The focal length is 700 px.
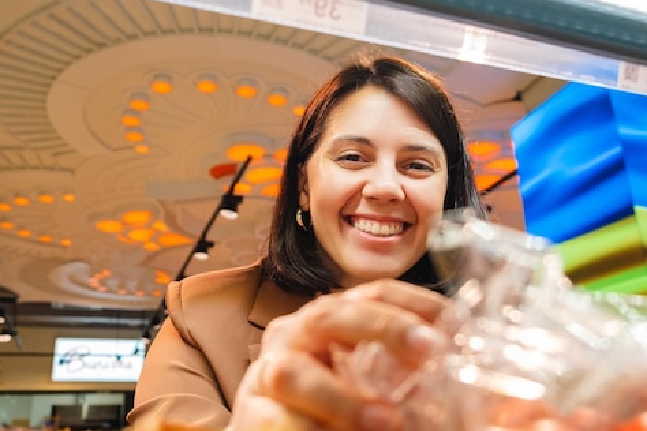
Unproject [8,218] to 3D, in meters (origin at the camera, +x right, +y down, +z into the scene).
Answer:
(-3.44, 0.04, 7.78)

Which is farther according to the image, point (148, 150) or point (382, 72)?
point (148, 150)

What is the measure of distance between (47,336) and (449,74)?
12.9 meters

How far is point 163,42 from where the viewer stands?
14.6 ft

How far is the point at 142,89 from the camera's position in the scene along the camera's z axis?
5.00 meters

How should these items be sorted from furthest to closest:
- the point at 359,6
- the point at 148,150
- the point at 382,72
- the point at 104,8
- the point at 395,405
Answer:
the point at 148,150
the point at 104,8
the point at 382,72
the point at 359,6
the point at 395,405

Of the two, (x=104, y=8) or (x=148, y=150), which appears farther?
(x=148, y=150)

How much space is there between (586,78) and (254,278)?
2.25ft

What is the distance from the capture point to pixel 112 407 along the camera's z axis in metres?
15.3

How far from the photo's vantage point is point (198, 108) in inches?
207

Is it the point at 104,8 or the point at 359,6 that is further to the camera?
the point at 104,8

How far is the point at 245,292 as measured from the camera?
1240mm

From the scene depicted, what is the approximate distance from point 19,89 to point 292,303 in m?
4.50

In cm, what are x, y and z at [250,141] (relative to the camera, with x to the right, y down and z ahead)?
(-60, -61, 579)

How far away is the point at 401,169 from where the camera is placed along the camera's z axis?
1127 mm

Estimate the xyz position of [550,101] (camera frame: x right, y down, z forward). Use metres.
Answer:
(0.53, -0.26, 1.62)

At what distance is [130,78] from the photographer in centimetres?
487

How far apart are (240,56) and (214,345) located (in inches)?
146

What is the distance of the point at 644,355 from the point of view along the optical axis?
1.35 feet

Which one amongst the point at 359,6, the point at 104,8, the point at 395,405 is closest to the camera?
the point at 395,405

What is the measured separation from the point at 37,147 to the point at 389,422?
6.17m

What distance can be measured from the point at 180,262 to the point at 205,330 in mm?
8828

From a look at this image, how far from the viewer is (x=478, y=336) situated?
1.45ft
